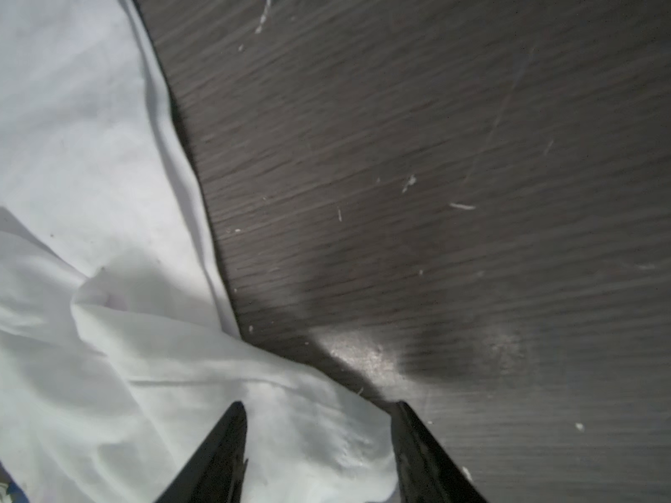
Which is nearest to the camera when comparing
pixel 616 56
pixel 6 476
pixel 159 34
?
pixel 616 56

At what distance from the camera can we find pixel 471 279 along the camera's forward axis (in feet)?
0.318

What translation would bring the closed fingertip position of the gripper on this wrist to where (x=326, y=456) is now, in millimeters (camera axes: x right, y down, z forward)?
(1, 23, 13)

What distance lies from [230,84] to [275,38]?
2.2 cm

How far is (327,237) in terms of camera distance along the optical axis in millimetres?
107

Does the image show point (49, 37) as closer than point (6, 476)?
Yes

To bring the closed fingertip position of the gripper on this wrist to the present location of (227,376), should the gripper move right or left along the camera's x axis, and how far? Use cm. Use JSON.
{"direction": "left", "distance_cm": 3.9}

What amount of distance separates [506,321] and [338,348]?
0.062m

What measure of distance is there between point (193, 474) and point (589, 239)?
121 millimetres

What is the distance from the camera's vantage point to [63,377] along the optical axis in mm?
116

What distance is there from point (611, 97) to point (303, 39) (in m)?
0.090

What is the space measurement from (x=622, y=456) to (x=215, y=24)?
19.6 centimetres

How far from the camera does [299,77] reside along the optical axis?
0.316 feet

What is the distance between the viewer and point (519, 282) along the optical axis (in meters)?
0.093

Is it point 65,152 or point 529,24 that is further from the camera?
point 65,152

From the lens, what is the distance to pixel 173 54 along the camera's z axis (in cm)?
10.5

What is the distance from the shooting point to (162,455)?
0.116 metres

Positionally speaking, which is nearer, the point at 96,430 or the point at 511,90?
the point at 511,90

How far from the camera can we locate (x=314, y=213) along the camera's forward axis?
0.347ft

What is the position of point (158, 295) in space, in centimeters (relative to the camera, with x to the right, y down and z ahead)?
(-8.2, 1.9, 12.6)

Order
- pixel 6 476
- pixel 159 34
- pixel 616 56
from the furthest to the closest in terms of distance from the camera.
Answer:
1. pixel 6 476
2. pixel 159 34
3. pixel 616 56

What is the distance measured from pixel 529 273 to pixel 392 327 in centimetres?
4.8

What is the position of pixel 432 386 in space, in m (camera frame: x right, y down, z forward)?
(0.037, 0.049, 0.109)

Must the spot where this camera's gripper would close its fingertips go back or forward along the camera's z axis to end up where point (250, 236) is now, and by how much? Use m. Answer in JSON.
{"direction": "forward", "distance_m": 0.021}

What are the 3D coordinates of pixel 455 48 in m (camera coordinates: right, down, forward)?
(0.035, -0.056, 0.084)

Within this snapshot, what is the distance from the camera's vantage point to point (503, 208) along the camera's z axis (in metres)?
0.090

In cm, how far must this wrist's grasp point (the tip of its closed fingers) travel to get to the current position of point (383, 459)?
3.6
